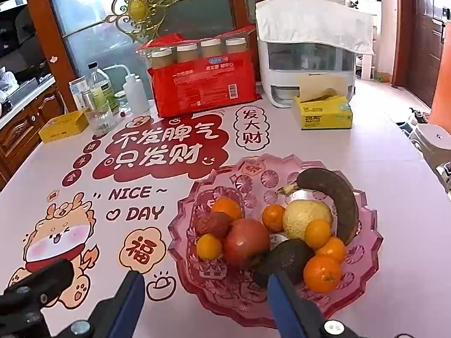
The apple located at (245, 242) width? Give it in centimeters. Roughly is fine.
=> 7 centimeters
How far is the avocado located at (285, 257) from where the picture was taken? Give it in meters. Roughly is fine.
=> 0.30 meters
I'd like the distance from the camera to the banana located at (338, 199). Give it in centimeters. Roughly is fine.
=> 33 centimeters
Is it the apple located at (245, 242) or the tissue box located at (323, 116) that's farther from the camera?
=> the tissue box
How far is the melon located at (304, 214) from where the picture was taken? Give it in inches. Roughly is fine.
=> 12 inches
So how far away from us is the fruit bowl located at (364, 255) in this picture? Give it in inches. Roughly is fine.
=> 11 inches
